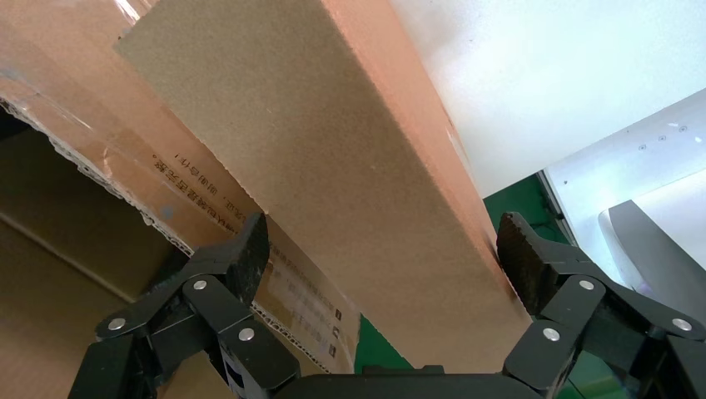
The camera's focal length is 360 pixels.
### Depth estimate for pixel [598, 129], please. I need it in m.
Depth: 0.382 m.

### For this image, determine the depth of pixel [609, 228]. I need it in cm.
It's about 77.1 cm away.

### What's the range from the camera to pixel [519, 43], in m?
About 0.329 m.

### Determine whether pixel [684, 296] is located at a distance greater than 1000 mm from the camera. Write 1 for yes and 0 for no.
0

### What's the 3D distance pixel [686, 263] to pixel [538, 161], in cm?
Looks like 43.8 cm.

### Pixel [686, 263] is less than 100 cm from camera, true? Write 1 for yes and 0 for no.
1

